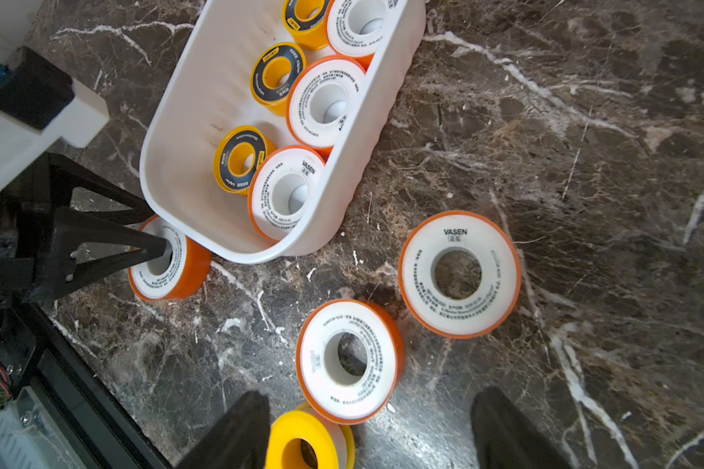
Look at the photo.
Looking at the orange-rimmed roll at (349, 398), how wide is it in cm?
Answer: 7.3
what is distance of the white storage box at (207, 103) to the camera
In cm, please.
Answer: 26.3
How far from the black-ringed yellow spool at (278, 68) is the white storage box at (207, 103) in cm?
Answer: 6.6
